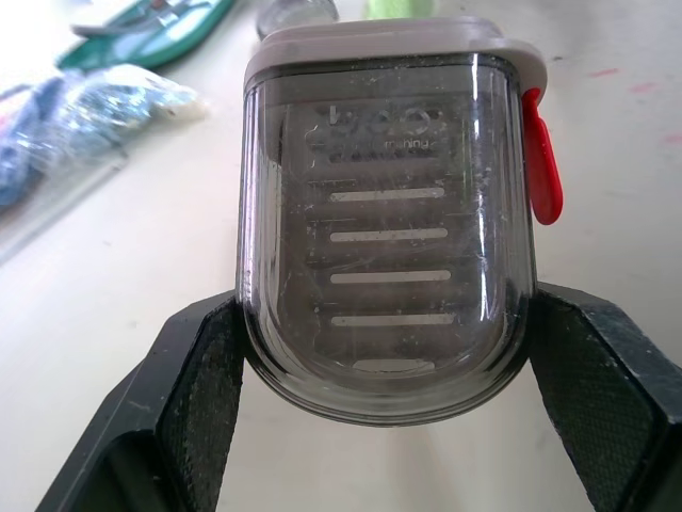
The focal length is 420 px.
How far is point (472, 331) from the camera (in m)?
0.082
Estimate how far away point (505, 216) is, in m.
0.087
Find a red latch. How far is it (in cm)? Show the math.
Position in the image: (540, 164)
Opposite edges: (531, 90), (550, 223)
Size in the image = sqrt((550 - 531)^2 + (223 - 90)^2) = 134 px
Real size ≈ 3.1 cm
Distance = focal length * real size / size in the image = 420 * 3.1 / 134 = 9.7 cm
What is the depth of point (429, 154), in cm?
8.8
